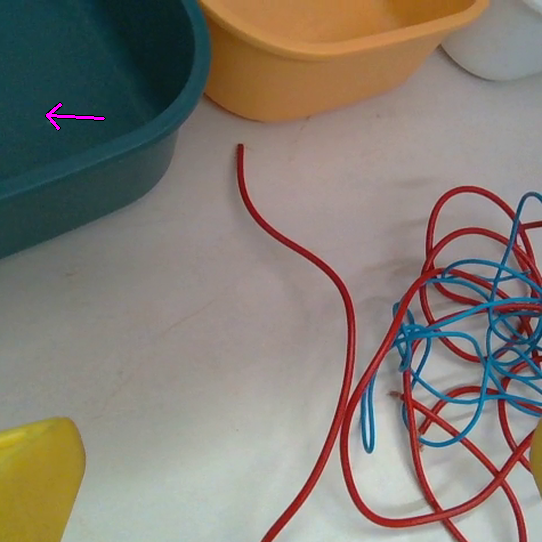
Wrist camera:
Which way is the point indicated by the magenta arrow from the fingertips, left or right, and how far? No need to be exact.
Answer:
113 millimetres to the left, roughly.
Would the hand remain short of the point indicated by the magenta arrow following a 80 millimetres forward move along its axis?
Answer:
yes
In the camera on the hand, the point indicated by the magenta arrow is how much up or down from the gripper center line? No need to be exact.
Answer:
50 millimetres up in the wrist view.
